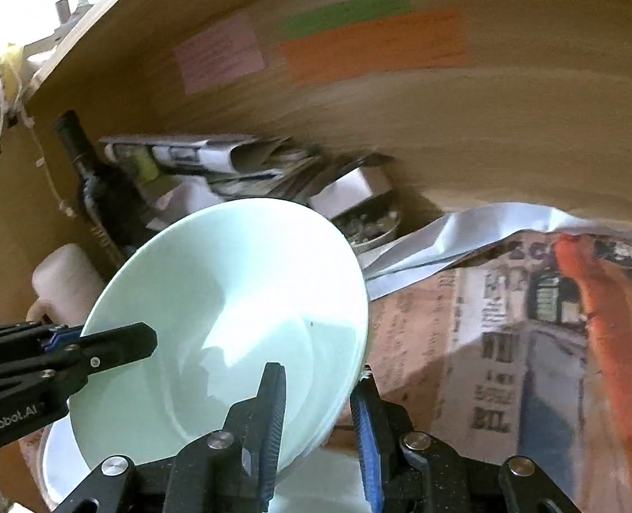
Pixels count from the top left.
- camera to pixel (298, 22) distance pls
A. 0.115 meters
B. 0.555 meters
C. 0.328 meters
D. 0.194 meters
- C. 0.328 meters
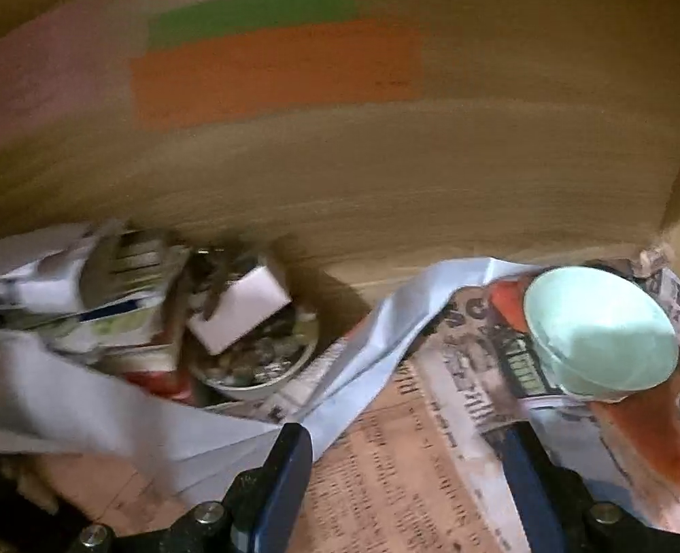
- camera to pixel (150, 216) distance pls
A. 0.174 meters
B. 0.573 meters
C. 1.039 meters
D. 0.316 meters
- D. 0.316 meters
